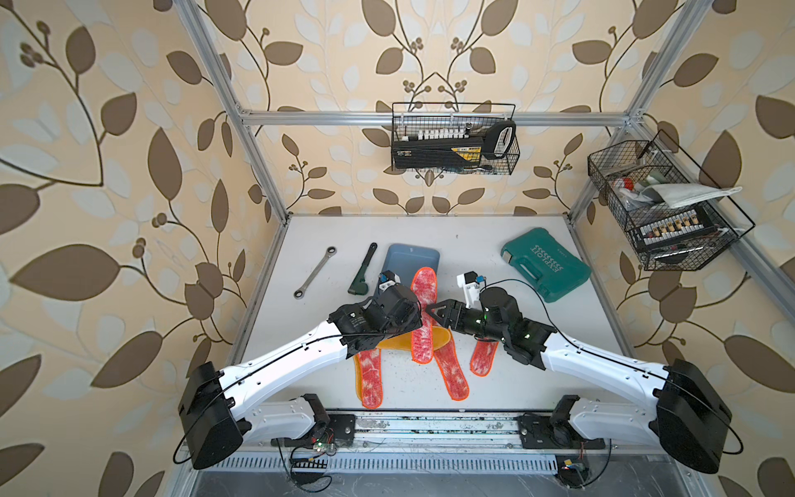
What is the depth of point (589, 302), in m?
0.989
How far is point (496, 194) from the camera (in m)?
1.181
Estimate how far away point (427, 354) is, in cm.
74.5
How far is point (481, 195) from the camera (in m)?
1.189
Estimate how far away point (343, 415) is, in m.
0.773
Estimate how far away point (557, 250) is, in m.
1.053
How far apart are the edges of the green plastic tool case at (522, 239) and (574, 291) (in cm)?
24.2
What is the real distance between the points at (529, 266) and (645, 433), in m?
0.601
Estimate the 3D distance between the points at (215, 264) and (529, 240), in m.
1.013
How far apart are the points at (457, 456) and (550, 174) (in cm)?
94.5
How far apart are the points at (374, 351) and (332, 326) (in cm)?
39.0
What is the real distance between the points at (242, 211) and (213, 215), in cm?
15.0
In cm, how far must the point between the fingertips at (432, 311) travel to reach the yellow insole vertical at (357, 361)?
26.8
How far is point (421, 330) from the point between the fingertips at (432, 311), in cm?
5.5
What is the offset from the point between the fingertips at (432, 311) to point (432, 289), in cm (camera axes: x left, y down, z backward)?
-0.2, -5.5, -0.8
